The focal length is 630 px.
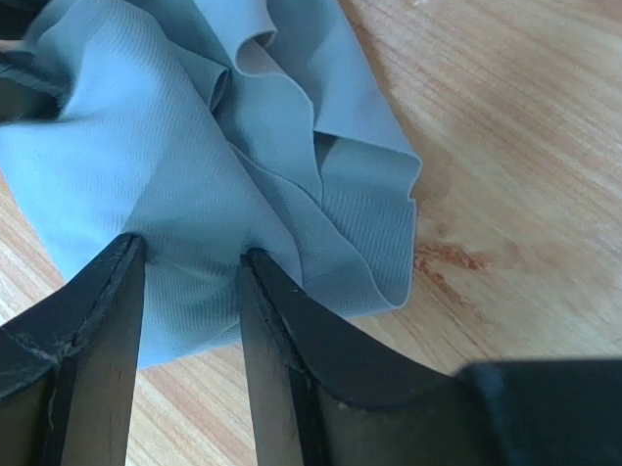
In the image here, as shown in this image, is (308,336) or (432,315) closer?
(308,336)

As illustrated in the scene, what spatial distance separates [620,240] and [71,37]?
0.115 m

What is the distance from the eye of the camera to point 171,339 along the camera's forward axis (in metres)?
0.144

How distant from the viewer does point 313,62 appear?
0.133 metres

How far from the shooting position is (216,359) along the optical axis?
16.7 centimetres

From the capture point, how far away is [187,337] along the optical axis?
14.5 cm

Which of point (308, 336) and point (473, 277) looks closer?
point (308, 336)

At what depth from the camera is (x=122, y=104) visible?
0.127 meters

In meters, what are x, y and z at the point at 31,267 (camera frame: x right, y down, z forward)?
(-0.083, 0.011, 0.178)

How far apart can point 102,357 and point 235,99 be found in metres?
0.072

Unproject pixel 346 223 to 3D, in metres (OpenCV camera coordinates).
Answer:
(0.007, -0.002, 0.143)

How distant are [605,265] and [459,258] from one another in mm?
26

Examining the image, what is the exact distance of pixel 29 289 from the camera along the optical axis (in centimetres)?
18.1

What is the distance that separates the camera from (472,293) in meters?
0.143

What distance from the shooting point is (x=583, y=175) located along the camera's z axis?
0.431 ft

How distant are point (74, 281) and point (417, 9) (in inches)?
3.41

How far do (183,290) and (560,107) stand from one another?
85 millimetres

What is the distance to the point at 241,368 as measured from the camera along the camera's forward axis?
166 mm

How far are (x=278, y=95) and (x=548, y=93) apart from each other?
0.052m

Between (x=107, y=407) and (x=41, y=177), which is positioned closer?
(x=107, y=407)

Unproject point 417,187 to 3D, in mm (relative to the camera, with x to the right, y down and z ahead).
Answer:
(22, -10, 140)
